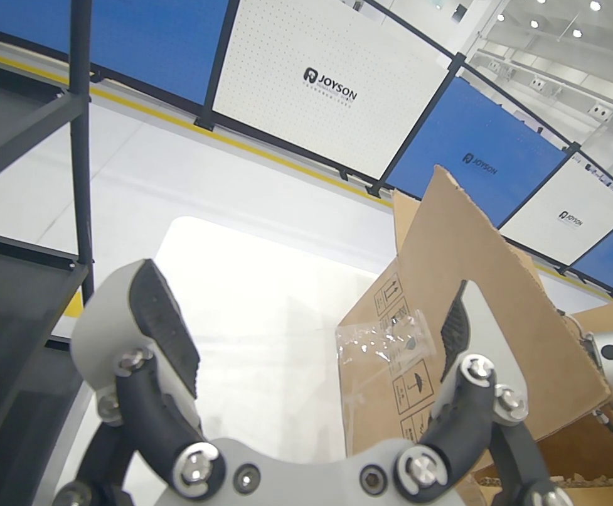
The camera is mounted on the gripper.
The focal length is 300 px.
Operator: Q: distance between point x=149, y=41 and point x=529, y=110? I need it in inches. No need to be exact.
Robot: 115 inches
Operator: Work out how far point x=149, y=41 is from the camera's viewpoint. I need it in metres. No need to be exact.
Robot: 1.88 metres
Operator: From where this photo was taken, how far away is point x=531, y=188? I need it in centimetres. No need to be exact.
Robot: 285 centimetres
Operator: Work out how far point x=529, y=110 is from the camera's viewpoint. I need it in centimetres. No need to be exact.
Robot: 244 centimetres
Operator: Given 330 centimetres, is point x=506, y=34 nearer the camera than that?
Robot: Nope
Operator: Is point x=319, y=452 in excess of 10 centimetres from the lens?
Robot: Yep
